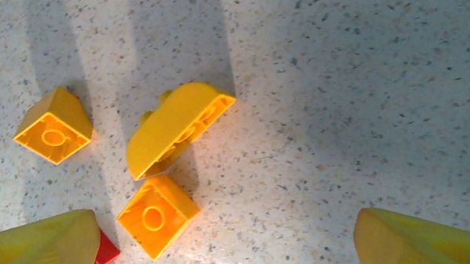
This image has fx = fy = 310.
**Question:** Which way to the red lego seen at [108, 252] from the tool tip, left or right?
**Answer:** Confirmed: left.

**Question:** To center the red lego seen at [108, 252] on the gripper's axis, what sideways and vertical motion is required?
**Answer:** The alignment correction needed for the red lego seen at [108, 252] in the gripper's frame is 7.1 cm left and 8.8 cm down.

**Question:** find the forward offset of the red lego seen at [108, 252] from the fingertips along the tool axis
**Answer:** The red lego seen at [108, 252] is 6.0 cm ahead.

